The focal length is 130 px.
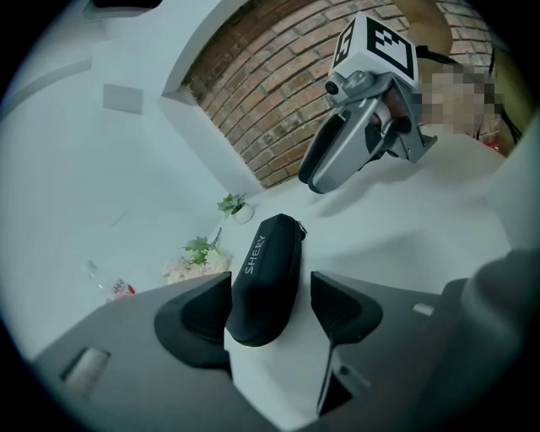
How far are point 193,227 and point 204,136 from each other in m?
0.426

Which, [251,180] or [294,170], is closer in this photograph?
[294,170]

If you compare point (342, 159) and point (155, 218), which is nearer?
point (342, 159)

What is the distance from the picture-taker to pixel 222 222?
501 mm

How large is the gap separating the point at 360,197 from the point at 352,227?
58 millimetres

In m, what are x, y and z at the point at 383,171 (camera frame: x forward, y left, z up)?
(0.170, -0.193, 0.072)

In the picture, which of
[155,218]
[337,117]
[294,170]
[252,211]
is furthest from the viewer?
[294,170]

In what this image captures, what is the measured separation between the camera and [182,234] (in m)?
0.475

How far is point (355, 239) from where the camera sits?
13.3cm

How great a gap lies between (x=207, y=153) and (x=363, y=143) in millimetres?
591

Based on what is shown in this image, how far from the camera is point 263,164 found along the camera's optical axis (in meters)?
0.611

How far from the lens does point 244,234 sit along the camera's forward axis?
1.010ft

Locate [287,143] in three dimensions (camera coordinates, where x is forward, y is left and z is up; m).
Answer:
(0.498, -0.068, 0.296)

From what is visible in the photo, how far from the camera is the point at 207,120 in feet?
1.696

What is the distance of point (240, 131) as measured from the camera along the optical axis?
526 millimetres

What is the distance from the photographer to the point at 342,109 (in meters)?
0.103

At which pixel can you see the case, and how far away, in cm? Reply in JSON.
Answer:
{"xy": [263, 279], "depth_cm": 10.0}

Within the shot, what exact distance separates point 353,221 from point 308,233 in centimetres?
6.8
